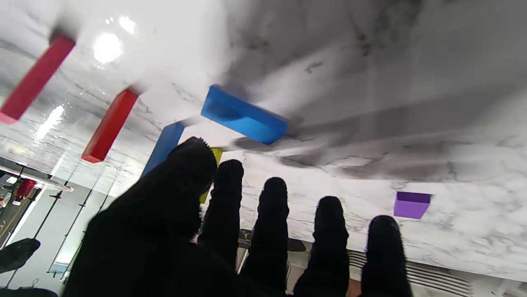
The length of the blue domino at x=225, y=109 is what, in millimetres?
=> It measures roughly 43 mm.
